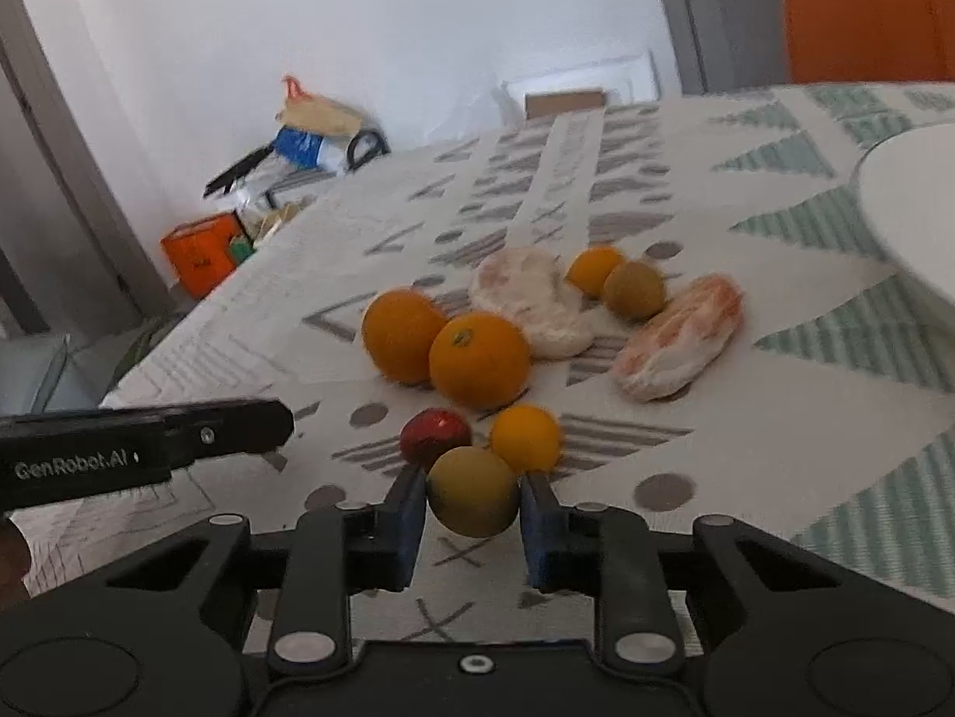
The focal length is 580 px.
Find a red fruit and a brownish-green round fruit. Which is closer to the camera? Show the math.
Red fruit: pixel (436, 430), depth ≈ 19.7 cm
Brownish-green round fruit: pixel (470, 482), depth ≈ 13.0 cm
Depths: 13.0 < 19.7
Closer: brownish-green round fruit
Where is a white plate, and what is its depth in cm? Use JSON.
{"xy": [941, 191], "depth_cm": 20.4}
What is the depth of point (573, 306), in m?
0.255
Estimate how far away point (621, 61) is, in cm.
148.8
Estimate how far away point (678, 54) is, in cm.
142.3
